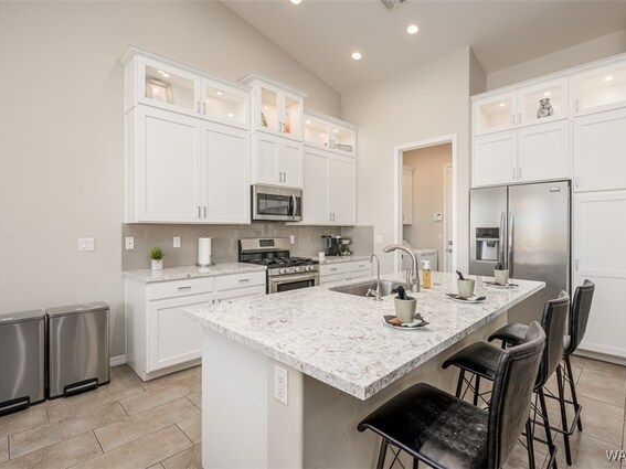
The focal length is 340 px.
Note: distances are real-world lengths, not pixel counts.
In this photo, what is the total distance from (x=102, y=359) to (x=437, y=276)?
9.35ft

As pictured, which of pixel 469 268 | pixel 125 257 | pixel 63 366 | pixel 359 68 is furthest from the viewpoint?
pixel 359 68

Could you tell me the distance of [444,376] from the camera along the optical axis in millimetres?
1958

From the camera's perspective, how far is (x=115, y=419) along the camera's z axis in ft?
7.62

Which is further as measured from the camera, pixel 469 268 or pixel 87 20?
pixel 469 268

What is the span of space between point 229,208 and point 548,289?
3.44 m

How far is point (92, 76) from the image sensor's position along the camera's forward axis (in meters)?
3.08

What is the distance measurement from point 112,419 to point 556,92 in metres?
5.03

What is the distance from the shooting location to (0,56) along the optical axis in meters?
2.66

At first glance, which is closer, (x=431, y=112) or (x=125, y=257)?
(x=125, y=257)

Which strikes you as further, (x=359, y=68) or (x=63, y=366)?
(x=359, y=68)

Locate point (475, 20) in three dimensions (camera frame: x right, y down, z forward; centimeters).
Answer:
(176, -233, 370)

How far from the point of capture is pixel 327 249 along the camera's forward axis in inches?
206

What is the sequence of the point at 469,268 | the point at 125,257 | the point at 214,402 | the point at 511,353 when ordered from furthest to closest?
the point at 469,268, the point at 125,257, the point at 214,402, the point at 511,353

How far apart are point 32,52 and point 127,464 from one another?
10.3ft

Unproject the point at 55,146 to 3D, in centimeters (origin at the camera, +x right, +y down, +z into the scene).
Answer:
(-218, -75, 291)

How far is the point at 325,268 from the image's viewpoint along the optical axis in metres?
4.37

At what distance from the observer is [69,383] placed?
2653mm

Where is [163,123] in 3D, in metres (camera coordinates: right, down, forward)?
(-1.37, -1.03, 3.16)

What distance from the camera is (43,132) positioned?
285cm

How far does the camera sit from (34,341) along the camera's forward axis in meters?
2.51

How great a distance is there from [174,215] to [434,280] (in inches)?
93.9

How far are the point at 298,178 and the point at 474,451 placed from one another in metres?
3.58
